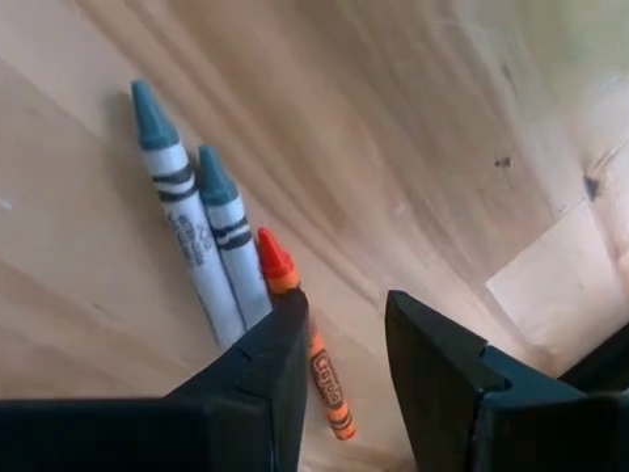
**Question:** Which object, pixel column 400, row 434 or pixel column 361, row 22, has more distance to the camera?
**Answer:** Pixel column 400, row 434.

**Question:** How far off is pixel column 222, row 282 from whoever took this picture? [cm]
**Answer:** 10.4 cm.

**Question:** What's the camera's distance to pixel column 153, row 315? [cm]
**Answer:** 11.1 cm.

**Question:** How much depth separates pixel column 199, row 230 from pixel column 380, row 325? [cm]
**Answer:** 4.4 cm.

**Question:** Tell me the distance between pixel column 222, row 282 and pixel column 199, row 230. [cm]
**Answer:** 1.6 cm.

